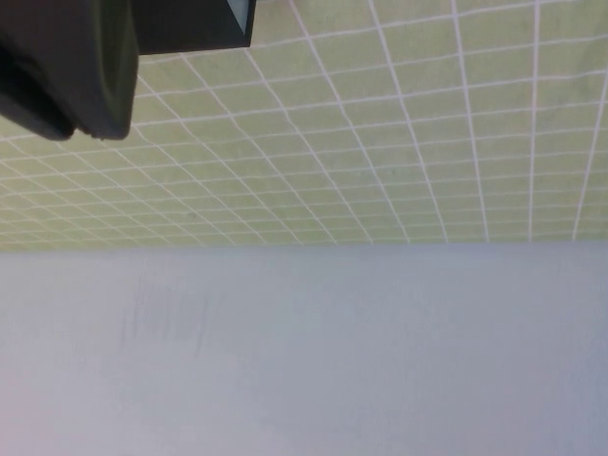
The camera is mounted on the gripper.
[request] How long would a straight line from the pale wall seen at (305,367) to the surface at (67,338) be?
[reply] They're about 0.362 m apart.
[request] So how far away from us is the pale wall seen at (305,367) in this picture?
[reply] It's roughly 0.750 m from the lens.
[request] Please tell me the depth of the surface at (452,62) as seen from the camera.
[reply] 0.423 m or so.
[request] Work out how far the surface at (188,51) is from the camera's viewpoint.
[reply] That's 0.359 m.
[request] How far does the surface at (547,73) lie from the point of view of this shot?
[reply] Around 0.426 m.
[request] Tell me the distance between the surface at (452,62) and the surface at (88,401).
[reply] It comes to 0.656 m.
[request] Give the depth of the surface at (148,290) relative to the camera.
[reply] It's 0.867 m away.
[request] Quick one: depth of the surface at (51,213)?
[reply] Maybe 0.791 m.
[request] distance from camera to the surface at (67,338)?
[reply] I'd say 0.867 m.
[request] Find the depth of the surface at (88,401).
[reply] I'd estimate 0.813 m.
